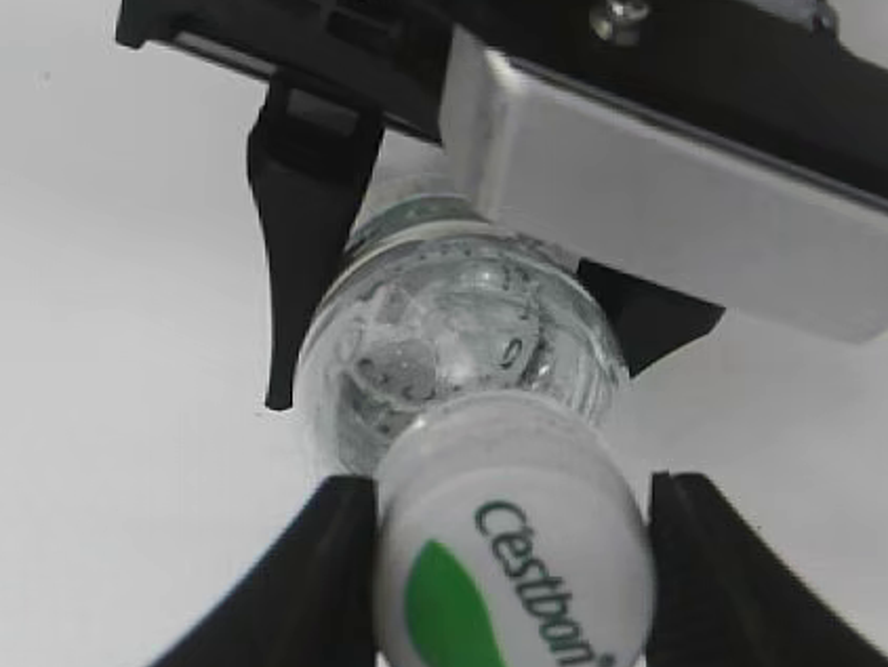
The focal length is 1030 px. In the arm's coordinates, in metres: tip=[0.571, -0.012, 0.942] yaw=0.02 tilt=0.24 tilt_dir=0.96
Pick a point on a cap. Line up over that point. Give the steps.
Cap: pixel (512, 583)
Going straight down, the gripper lands at: (517, 551)
Gap right in the picture ≈ -0.003 m
Gap up in the picture ≈ 0.003 m
Picture right, in the arm's axes = (cos(yaw), sin(yaw)) = (cos(0.02), sin(0.02)) = (1.000, 0.020)
Picture up, in the arm's axes = (-sin(yaw), cos(yaw)) = (-0.020, 1.000)
Move = gap right × picture right + gap up × picture up = -0.003 × (1.000, 0.020) + 0.003 × (-0.020, 1.000) = (-0.003, 0.003) m
New position = tip + move = (0.571, -0.012) + (-0.003, 0.003) = (0.568, -0.009) m
Distance to move = √((-0.003)² + 0.003²) = 0.004 m
Lined up before moving (within 0.02 m)? 0.004 < 0.02, so yes
